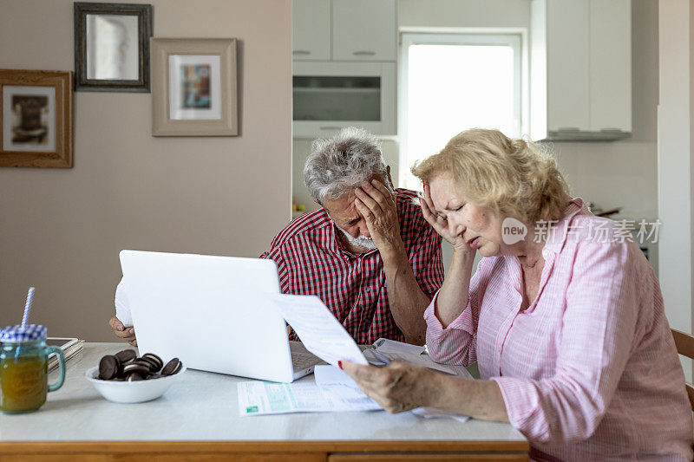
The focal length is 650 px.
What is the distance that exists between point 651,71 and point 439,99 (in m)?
1.57

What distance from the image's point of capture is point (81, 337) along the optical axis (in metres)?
2.91

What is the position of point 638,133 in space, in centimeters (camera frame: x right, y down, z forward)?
(220, -74, 494)

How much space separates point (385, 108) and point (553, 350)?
343 centimetres

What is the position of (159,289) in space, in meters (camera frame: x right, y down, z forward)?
(-0.39, 0.12, 1.35)

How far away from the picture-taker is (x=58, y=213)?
288 centimetres

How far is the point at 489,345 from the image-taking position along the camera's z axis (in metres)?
1.49

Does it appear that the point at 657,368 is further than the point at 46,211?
No

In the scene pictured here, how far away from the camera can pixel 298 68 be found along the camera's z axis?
4.56 m

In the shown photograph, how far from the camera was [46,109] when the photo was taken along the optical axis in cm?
284

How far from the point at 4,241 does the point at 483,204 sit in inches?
92.7

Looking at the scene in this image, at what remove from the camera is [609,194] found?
4.97m

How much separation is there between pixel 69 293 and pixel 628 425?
2.43 metres

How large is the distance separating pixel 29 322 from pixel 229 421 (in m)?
2.08

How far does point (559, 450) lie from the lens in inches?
48.2

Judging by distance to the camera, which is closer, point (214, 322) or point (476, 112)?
point (214, 322)

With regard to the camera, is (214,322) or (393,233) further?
(393,233)

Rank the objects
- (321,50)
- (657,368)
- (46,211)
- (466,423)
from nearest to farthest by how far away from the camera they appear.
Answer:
(466,423), (657,368), (46,211), (321,50)

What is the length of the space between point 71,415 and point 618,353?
0.94 meters

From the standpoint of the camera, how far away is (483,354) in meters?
1.51

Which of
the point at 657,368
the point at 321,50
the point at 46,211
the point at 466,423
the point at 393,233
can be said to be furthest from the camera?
the point at 321,50

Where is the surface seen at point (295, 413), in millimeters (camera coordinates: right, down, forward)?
(-89, 314, 1125)

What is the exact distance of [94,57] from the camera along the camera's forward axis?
9.31ft
